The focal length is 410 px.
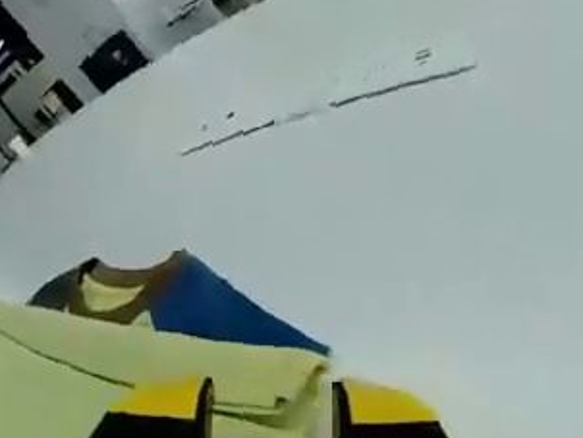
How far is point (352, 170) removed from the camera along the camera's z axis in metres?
0.24

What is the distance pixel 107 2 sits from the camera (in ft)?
7.12

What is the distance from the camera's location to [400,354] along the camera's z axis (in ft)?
0.47

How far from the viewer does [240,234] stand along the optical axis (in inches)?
9.91

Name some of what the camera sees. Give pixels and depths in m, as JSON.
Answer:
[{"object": "template", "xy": [331, 93], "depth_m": 0.323}, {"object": "yellow collar", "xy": [124, 286], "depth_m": 0.265}]

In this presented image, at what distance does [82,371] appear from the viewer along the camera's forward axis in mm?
213

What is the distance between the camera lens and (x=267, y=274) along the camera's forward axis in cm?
21.3

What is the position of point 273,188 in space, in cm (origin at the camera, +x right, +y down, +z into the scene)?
(-1.2, -2.0, 27.1)

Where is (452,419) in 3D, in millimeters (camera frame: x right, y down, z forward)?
(54, 67, 116)

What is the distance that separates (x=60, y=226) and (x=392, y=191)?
42.5 cm

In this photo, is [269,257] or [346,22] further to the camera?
[346,22]

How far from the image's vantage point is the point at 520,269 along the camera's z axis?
0.459ft

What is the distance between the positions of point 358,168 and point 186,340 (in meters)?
0.14

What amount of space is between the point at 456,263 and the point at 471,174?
0.05 metres

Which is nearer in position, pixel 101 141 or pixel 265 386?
pixel 265 386

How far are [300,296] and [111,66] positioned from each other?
8.573ft

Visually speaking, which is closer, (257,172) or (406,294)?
(406,294)

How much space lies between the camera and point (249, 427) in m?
0.14
